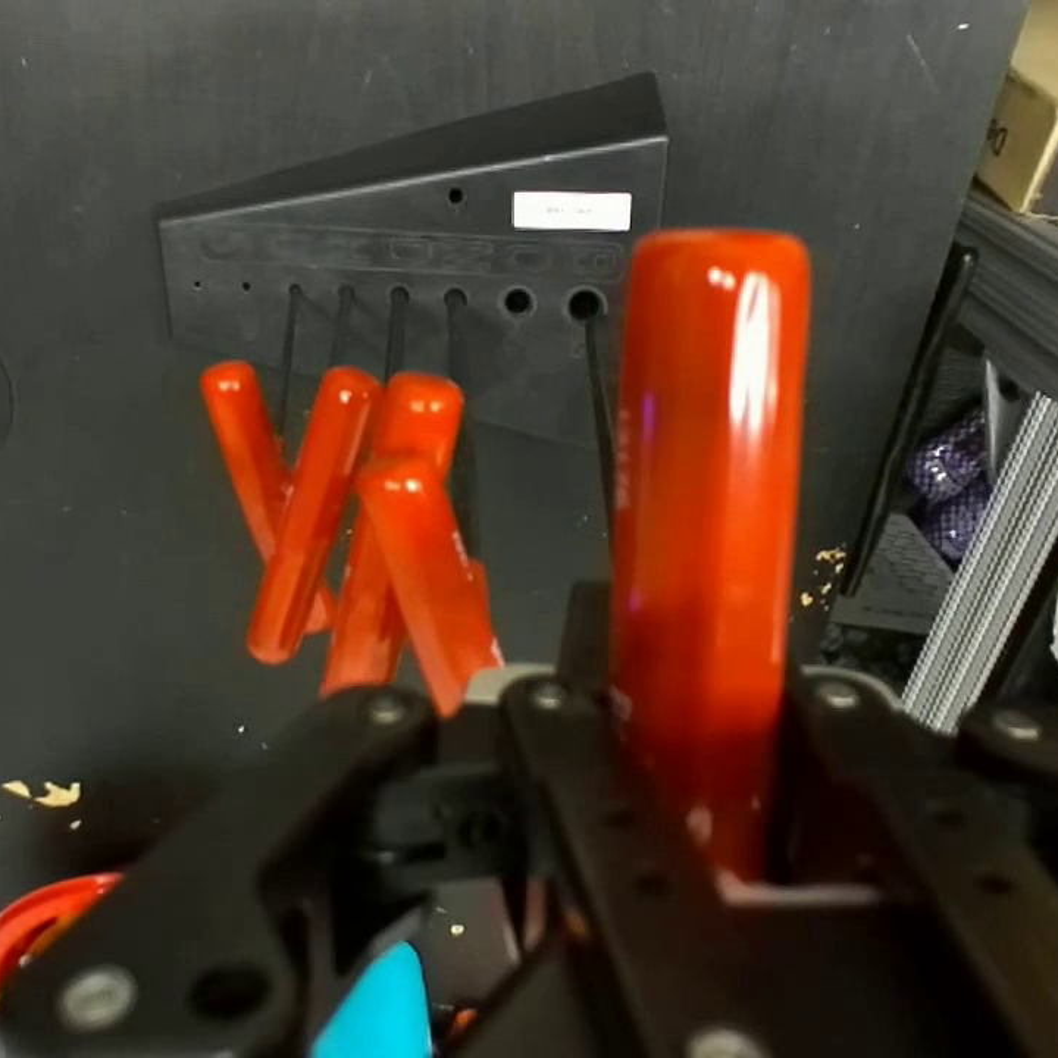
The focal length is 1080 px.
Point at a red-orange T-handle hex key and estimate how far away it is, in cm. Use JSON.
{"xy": [720, 281], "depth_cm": 11.9}
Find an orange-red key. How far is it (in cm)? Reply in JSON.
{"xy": [348, 387], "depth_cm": 23.3}
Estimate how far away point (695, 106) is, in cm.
41.3
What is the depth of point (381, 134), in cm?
41.0
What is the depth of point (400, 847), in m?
0.117
